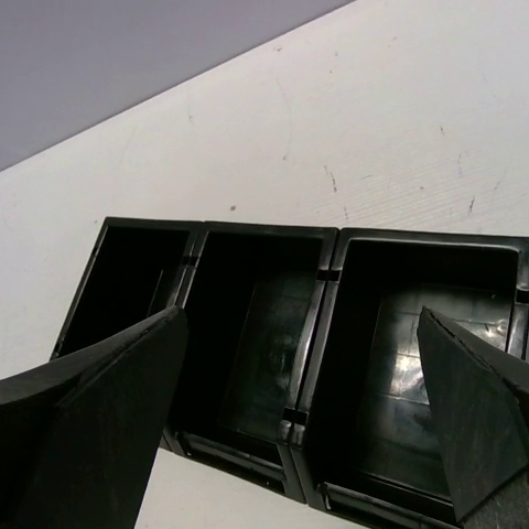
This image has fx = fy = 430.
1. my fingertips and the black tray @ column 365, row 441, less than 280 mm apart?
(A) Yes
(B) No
A
